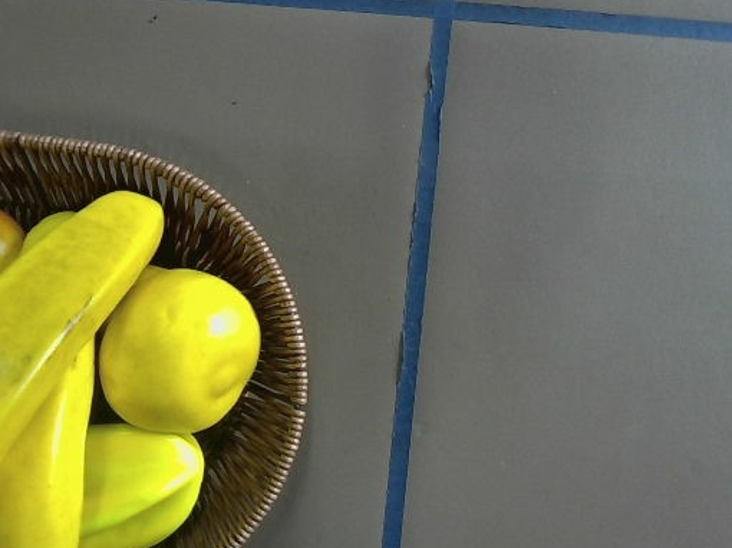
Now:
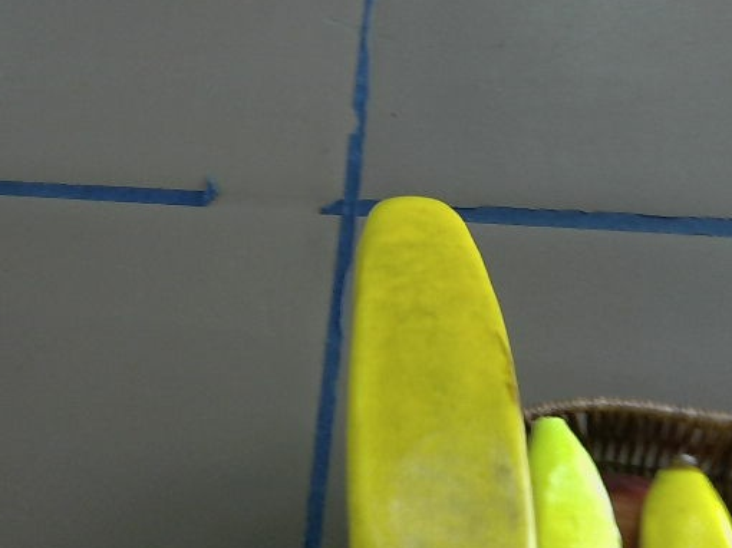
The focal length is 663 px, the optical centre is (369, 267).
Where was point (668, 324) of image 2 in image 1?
[32, 73]
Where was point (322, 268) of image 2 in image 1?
out of view
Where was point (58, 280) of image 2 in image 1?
out of view
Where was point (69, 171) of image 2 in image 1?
out of view
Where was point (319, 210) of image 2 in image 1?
out of view
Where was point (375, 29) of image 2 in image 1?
out of view
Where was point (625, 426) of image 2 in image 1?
out of view
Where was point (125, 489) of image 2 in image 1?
out of view
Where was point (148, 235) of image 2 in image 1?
out of view
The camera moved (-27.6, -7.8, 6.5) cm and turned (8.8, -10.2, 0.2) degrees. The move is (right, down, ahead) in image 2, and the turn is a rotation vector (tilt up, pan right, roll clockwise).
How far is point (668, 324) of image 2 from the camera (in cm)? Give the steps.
Match in image 1: (32, 73)
Lens distortion: small
Corrected for the turn = (32, 73) rotated by (-8.8, 10.2, -0.2) degrees = (177, 190)
Disparity in x = 177 − 668 = -491 px
Pixels from centre = 177 − 369 = -192 px
Depth = (focal length × move right − pixels from centre × move ahead) / disparity = (663 × (-27.6) − (-192) × 6.5) / (-491) = (-18298.8 − (-1248)) / (-491) = -17050.8 / (-491) = 34.7 cm
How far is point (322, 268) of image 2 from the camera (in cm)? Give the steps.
Match in image 1: out of view, so can't triangulate
Depth ≈ 39.3 cm
